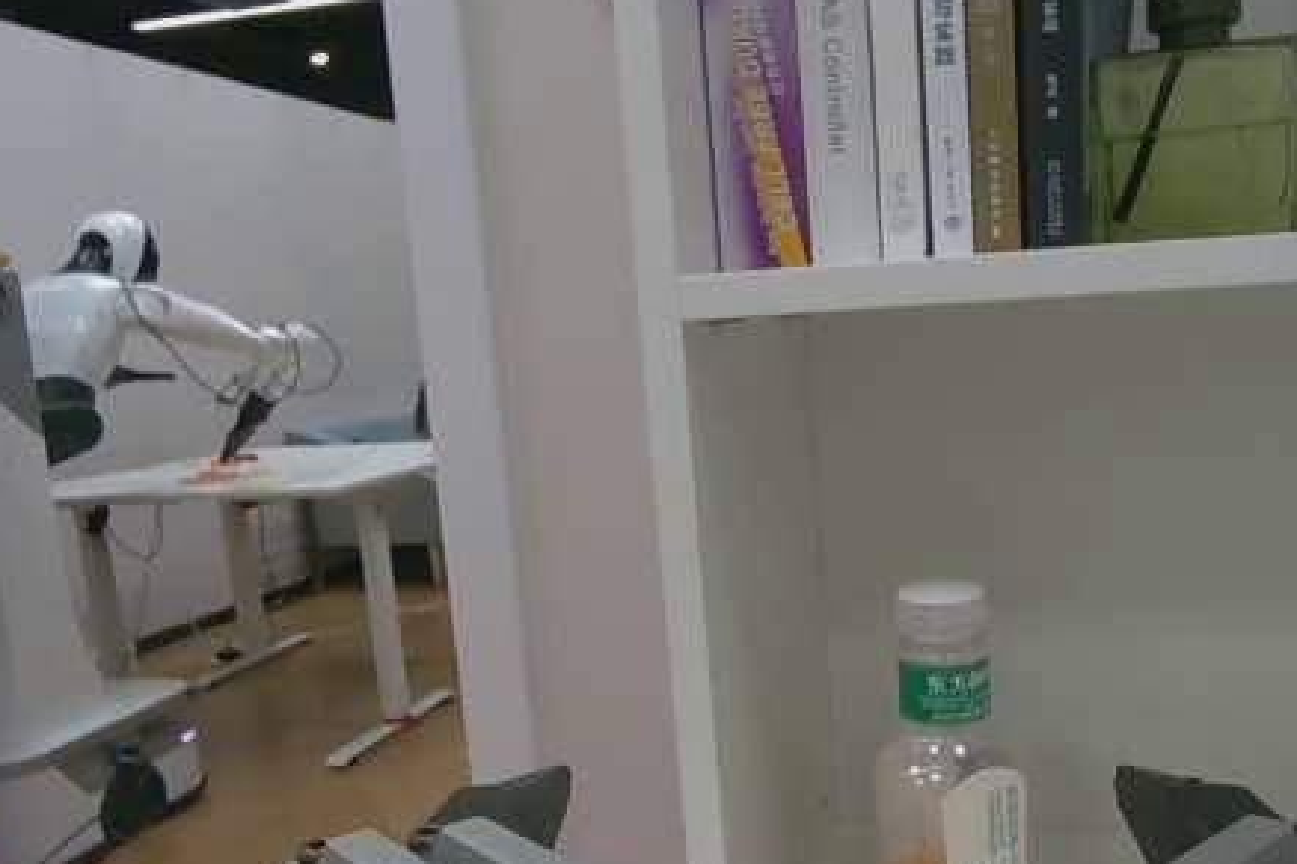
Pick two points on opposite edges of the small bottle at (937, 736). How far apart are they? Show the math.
Real span ≈ 4.1 cm
Opposite edges: (894, 736), (986, 736)
Span in the image = 986 − 894 = 92 px
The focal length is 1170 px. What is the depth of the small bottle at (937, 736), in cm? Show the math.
Depth = focal length × real span / span in the image = 1170 × 4.1 / 92 = 52.1 cm
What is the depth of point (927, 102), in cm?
49.4
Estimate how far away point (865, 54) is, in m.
0.500
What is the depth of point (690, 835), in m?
0.522
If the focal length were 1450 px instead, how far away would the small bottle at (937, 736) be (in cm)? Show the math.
Depth = focal length × real span / span in the image = 1450 × 4.1 / 92 = 64.6 cm
